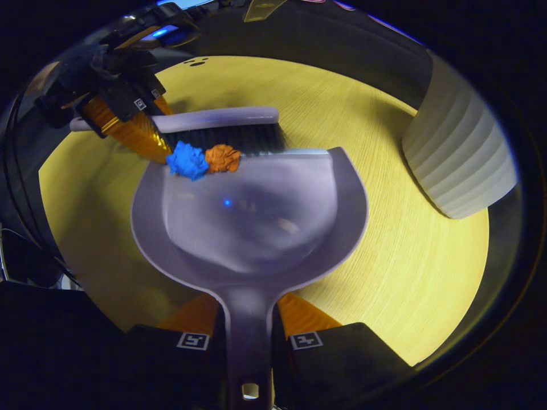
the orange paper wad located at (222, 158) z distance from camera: 0.16 metres.
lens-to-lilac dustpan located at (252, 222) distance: 0.16 metres.
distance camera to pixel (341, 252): 0.12 metres.
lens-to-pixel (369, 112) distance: 0.23 metres.
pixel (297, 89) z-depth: 0.24 metres.
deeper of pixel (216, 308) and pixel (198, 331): Pixel (216, 308).
